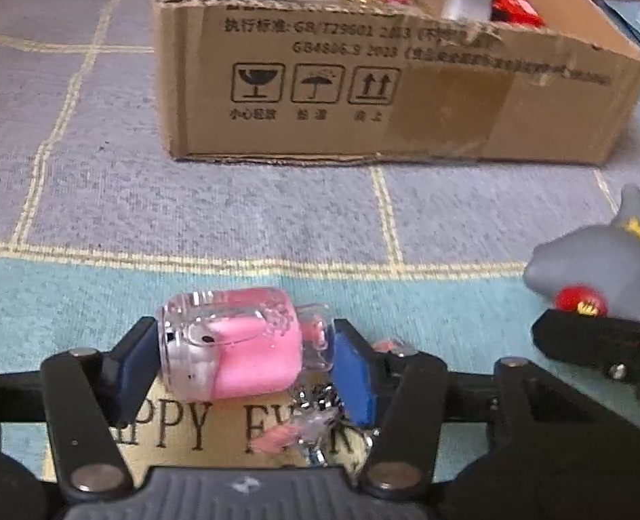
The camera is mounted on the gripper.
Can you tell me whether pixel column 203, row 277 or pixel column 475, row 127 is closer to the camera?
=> pixel column 203, row 277
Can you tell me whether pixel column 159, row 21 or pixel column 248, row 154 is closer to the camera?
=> pixel column 159, row 21
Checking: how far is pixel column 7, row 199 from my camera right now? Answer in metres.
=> 0.186 m
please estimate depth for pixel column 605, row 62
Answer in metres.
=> 0.207 m
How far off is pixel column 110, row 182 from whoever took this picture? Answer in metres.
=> 0.203 m
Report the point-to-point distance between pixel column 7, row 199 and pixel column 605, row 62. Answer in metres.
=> 0.287 m
